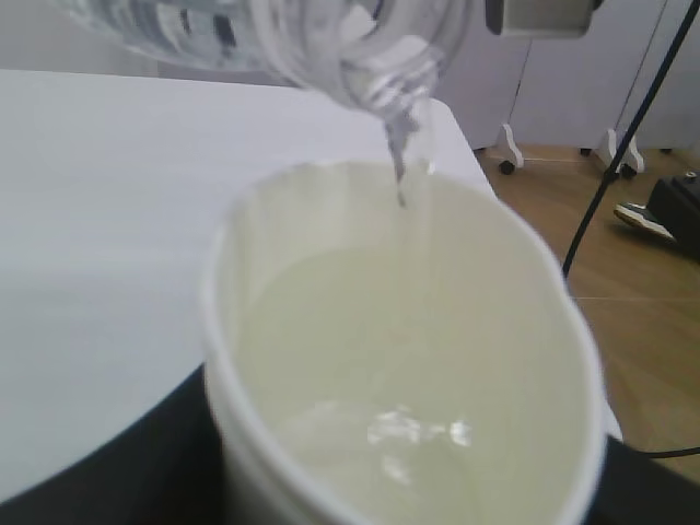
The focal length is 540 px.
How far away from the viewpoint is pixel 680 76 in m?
2.189

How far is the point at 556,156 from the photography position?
226.0 cm

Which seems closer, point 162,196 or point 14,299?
point 14,299

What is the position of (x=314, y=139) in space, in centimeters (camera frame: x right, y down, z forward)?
(-3.0, -8.8, 45.2)

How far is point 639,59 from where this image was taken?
2081 mm

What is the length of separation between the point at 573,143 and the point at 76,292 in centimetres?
231.1

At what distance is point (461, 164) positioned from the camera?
43.4cm

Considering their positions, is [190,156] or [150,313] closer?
[150,313]

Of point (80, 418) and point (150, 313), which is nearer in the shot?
point (80, 418)

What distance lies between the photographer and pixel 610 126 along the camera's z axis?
2.254m

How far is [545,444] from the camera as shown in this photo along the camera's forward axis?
8.0 cm

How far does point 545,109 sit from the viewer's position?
214.4cm

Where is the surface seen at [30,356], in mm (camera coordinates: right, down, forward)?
(-143, 50, 243)

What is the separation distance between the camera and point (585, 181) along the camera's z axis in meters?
2.123

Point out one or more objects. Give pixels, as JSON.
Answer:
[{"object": "cup", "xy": [405, 360]}]

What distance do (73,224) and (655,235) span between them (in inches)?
74.91

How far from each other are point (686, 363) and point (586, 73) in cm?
119.5

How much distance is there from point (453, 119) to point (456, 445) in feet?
1.352
